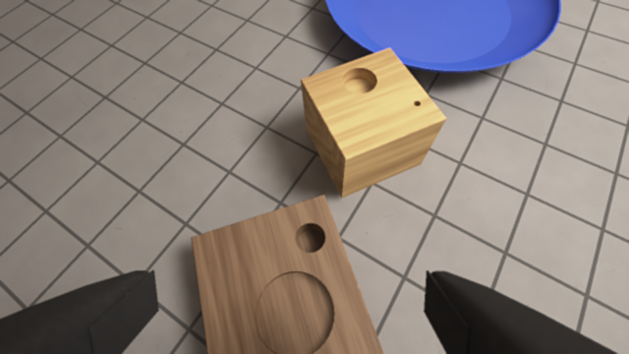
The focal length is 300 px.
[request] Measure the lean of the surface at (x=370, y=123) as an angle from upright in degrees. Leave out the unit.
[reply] 90
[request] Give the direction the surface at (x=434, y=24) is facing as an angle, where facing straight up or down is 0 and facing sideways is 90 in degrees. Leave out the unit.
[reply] 0
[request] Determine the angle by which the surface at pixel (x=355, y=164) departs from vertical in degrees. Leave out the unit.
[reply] 0
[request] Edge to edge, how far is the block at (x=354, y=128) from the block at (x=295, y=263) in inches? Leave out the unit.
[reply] 0.5
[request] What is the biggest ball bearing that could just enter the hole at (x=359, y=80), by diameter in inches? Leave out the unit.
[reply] 0.8
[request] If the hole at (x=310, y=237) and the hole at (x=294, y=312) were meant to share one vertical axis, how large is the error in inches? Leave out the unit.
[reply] 1.5
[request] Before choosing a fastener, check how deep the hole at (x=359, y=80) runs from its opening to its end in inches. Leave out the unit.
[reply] 0.4
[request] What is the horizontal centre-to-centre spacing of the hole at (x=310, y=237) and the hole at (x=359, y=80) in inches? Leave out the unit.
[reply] 3.6
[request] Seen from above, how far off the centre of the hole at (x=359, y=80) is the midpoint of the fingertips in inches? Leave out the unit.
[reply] 5.0
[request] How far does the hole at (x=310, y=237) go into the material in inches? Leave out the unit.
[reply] 0.5
